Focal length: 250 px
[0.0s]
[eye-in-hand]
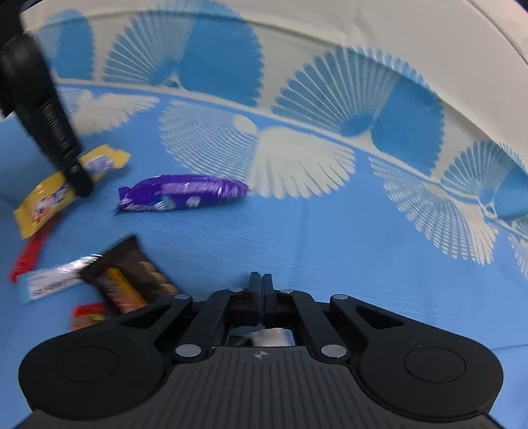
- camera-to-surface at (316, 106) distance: 296 mm
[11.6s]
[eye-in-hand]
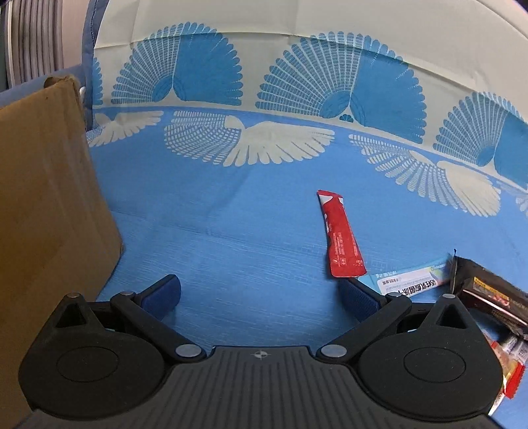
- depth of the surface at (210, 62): 327 mm
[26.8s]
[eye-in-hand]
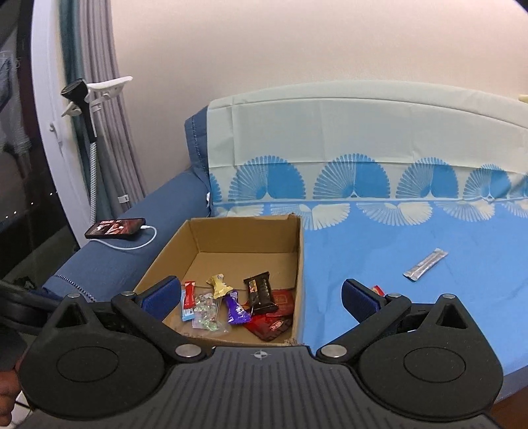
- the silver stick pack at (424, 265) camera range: 484 mm
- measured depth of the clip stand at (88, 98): 628 mm
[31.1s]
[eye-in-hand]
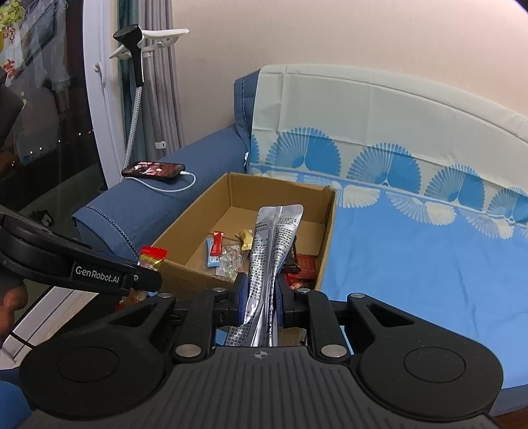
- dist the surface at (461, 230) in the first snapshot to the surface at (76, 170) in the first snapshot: 422 mm
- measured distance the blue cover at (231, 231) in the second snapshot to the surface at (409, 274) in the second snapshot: 134 mm
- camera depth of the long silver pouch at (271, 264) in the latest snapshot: 128 mm
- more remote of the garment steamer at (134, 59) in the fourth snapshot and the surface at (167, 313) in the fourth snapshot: the garment steamer at (134, 59) in the fourth snapshot
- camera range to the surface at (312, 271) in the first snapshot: 161 mm
